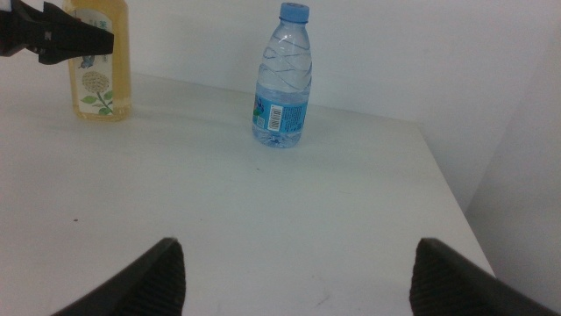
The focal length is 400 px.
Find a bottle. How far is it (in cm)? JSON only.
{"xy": [283, 84], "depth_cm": 45.1}
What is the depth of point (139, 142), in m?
0.46
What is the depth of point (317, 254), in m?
0.34
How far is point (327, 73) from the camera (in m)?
0.62
